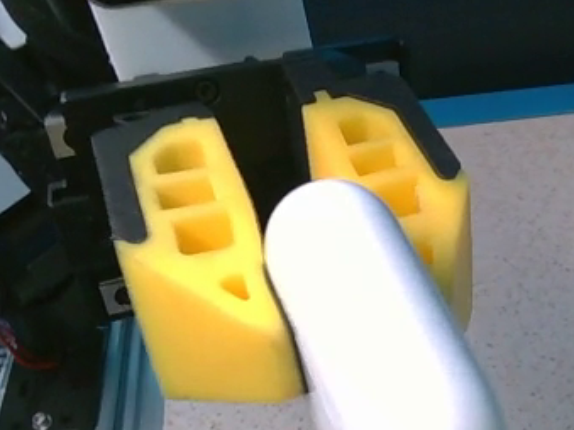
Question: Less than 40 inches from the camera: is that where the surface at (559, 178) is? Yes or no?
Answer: yes

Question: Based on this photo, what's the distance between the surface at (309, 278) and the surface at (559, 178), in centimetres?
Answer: ~61.8 centimetres

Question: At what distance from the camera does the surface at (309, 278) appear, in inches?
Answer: ~3.9 inches

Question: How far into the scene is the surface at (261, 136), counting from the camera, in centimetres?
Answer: ~17.2 centimetres

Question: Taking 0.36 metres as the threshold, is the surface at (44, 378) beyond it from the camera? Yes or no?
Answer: yes

